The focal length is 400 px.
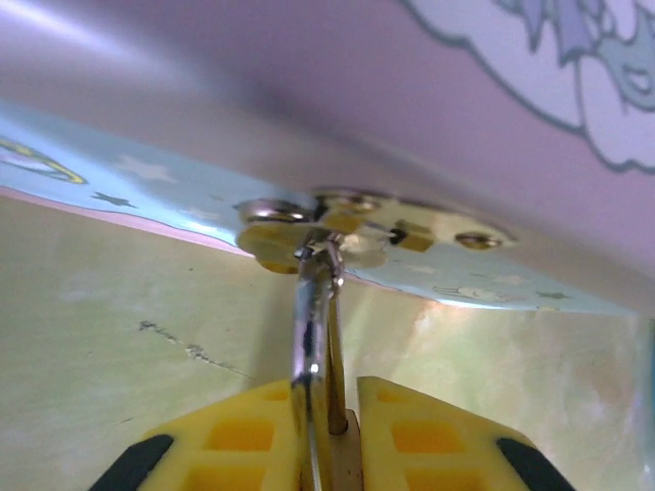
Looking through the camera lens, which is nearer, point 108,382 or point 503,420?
point 108,382

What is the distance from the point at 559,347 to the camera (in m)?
0.154

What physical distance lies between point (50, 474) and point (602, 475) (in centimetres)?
19.0

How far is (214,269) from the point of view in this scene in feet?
0.304

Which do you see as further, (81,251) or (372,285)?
(372,285)

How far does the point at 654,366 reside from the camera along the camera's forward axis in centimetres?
18.9

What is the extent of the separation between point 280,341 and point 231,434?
3.0 centimetres

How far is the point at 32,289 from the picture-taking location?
7.5 cm

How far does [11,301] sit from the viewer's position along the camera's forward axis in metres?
0.074

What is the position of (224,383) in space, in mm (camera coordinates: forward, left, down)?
(91, 23, 31)

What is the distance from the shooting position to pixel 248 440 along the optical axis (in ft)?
0.234

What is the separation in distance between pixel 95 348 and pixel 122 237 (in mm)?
23

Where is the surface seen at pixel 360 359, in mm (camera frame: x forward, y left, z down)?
(110, -9, 31)

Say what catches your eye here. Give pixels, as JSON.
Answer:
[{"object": "pastel cartoon tin", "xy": [491, 134]}, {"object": "padlock", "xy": [347, 454]}]

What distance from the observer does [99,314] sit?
0.264 ft

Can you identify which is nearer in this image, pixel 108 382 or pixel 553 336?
pixel 108 382

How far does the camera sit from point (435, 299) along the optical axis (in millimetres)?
119

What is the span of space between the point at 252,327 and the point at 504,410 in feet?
0.311
